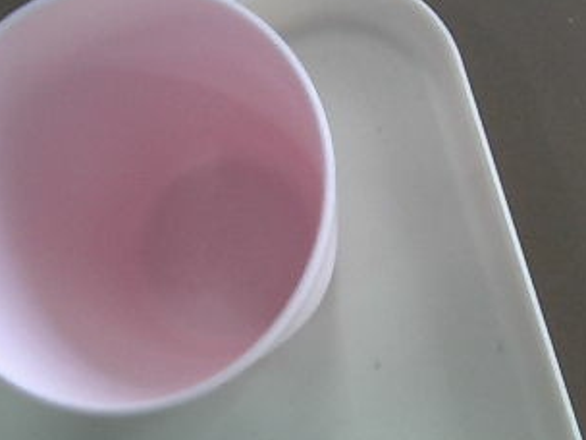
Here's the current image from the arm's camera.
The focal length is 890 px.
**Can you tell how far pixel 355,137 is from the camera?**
23.7 centimeters

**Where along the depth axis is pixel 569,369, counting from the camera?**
22.0 centimeters

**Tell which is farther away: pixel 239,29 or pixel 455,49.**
Pixel 455,49

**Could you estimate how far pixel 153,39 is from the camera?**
17.9 centimeters

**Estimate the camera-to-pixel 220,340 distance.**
23.4 centimeters

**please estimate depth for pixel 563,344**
22.2 centimeters

